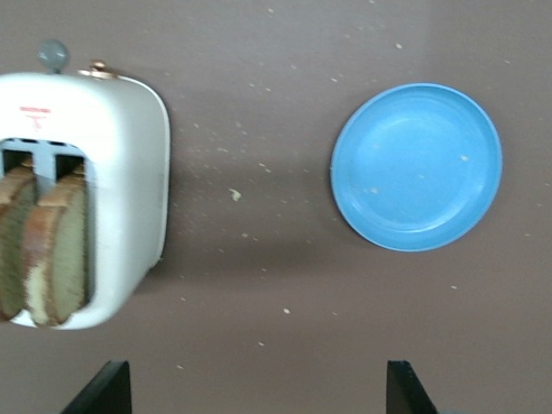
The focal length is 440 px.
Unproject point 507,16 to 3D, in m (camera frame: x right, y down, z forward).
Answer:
(0.262, -0.216, 0.479)

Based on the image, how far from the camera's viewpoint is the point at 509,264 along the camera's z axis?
22.00 inches

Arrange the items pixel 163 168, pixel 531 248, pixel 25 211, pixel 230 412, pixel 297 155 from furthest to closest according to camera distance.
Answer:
pixel 230 412, pixel 531 248, pixel 297 155, pixel 163 168, pixel 25 211

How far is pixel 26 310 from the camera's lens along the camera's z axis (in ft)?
1.161

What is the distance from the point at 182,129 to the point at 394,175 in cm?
25.6

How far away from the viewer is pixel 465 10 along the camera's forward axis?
47.7 cm

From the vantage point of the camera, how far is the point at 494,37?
485 millimetres

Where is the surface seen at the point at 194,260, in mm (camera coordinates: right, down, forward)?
(-101, 67, 548)

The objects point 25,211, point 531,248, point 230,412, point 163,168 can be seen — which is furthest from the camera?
point 230,412

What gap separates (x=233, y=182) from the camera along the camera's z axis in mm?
523

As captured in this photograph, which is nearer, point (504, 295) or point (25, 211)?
point (25, 211)

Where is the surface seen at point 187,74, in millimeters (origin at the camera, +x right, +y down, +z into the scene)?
(-99, -149, 490)

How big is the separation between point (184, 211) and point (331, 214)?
17.9 cm

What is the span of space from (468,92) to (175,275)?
1.374 feet

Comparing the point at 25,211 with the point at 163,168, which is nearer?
the point at 25,211

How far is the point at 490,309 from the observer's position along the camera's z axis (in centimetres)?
57.5

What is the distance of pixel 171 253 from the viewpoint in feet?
1.787

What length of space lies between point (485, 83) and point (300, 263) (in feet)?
1.011

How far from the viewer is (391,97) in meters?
0.488

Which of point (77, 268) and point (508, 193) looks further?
point (508, 193)

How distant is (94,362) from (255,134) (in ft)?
1.220

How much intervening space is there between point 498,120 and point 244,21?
1.048 ft

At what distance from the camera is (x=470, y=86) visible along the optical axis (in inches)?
19.65
